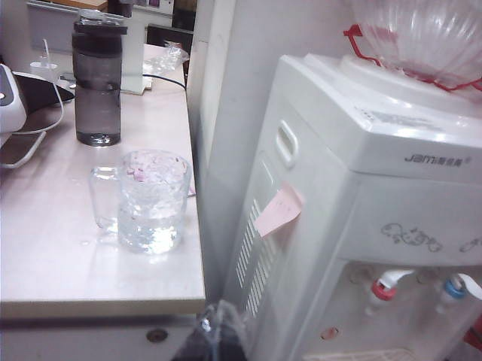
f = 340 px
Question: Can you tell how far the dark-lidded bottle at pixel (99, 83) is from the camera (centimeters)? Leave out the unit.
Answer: 53.3

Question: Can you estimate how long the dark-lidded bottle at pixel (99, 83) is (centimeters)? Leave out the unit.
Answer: 19.6

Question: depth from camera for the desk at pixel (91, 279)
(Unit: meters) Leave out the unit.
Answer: 0.349

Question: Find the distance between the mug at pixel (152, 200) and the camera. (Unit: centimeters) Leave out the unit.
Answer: 36.0

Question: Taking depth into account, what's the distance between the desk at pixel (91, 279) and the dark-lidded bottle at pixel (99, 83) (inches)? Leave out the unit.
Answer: 12.6

